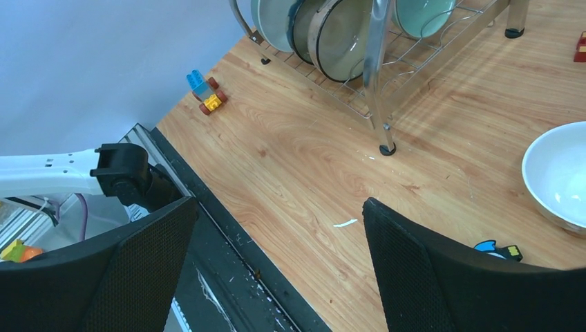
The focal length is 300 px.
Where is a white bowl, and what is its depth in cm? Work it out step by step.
Pixel: (560, 173)
Edge pixels: (553, 128), (553, 222)
Size in the image = 222 − 128 = 94 px
True size ≈ 9.5 cm
Depth = focal length × true size / size in the image = 300 × 9.5 / 94 = 30.3 cm
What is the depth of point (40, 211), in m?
0.714
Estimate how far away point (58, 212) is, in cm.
72.1
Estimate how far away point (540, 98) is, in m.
0.381
